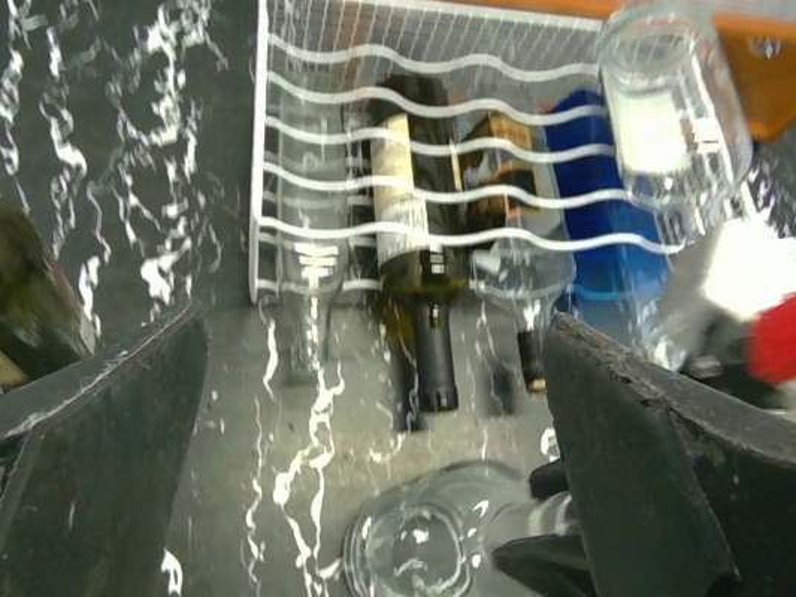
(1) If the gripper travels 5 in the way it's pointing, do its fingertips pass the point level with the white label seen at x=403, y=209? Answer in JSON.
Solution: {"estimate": false}
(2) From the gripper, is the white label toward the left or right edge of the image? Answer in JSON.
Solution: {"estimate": "right"}
